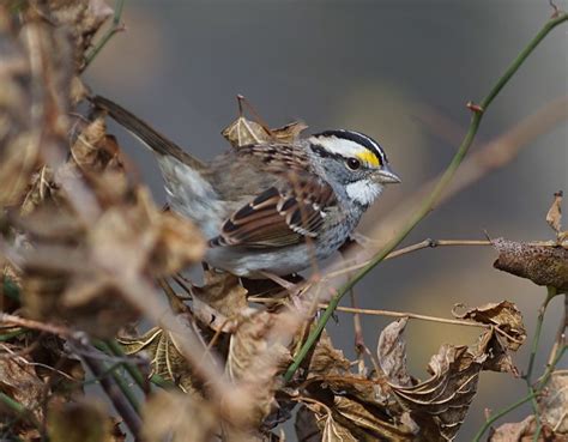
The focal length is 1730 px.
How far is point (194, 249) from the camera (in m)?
0.50
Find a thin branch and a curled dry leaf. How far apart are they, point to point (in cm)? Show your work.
Thin branch: at (409, 250), depth ≈ 67.7 cm
Curled dry leaf: at (452, 369), depth ≈ 68.3 cm
Offset across the image ≈ 5.0 cm
Depth offset = 68.3 - 67.7 = 0.6 cm
Distance = √(offset across the image² + depth offset²) = √(5.0² + 0.6²) = 5.0 cm
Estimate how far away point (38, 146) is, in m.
0.50
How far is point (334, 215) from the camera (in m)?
0.98
